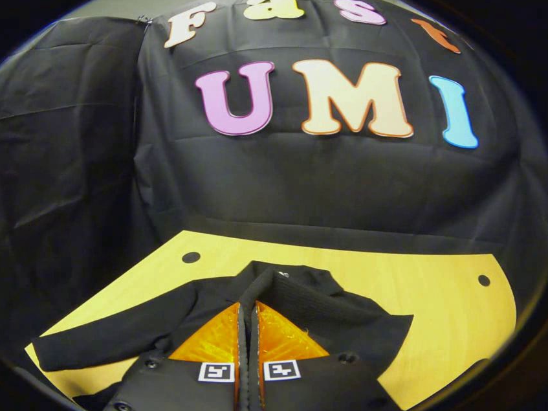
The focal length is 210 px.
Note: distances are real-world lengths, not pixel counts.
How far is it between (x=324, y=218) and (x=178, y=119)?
70.1 cm

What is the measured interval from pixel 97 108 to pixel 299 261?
3.186 feet

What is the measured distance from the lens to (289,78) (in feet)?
1.91

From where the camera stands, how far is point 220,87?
648 mm

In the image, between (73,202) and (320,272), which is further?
(73,202)

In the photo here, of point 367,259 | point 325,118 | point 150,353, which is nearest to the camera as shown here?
point 150,353

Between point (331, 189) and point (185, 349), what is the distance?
2.206 ft

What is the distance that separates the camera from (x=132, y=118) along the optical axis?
2.403 feet

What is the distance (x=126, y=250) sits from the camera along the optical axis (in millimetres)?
764

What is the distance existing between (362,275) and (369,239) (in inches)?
12.04

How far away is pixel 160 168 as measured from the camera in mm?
825

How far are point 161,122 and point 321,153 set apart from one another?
654 mm

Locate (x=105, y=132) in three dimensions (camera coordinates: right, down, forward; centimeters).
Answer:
(-65.2, -37.0, 61.6)

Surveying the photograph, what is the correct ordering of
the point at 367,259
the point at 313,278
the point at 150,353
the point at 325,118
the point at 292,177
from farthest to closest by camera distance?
the point at 292,177 > the point at 325,118 > the point at 367,259 > the point at 313,278 > the point at 150,353

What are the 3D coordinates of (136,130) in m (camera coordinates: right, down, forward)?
(-0.597, -0.413, 0.765)

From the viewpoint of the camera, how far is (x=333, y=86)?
1.829ft

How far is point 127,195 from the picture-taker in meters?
0.78

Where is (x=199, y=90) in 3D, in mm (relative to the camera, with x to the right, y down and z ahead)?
(-255, -504, 667)

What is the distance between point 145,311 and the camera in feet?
1.00

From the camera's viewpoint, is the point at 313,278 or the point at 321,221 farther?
the point at 321,221

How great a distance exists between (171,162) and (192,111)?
0.26 metres

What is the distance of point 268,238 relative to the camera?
806mm

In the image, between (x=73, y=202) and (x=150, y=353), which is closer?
(x=150, y=353)
